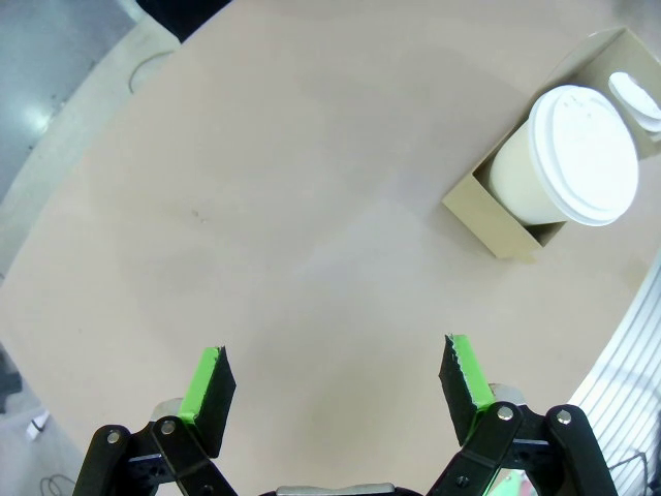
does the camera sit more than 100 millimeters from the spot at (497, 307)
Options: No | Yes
Yes
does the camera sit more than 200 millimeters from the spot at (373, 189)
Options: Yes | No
Yes
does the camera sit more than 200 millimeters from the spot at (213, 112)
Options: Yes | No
Yes
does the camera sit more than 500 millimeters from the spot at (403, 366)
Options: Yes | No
No
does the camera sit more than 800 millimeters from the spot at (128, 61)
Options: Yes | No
Yes
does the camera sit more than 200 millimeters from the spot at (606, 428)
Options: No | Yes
Yes
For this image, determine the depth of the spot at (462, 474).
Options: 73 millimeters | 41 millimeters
73 millimeters
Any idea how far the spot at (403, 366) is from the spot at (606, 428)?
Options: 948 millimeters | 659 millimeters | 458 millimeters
458 millimeters
